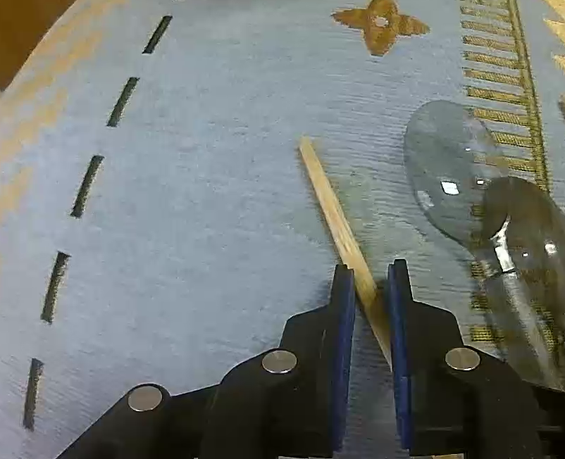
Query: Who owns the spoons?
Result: Can't tell from the photo
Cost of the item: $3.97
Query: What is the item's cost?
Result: The item costs $3.97.
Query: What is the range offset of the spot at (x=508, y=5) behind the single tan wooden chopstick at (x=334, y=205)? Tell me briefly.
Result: It's 3.3 centimetres farther away.
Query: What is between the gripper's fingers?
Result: A thin wooden stick
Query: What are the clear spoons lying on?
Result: The patterned cloth
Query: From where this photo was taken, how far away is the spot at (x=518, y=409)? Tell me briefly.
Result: Roughly 5.9 centimetres from the viewpoint.
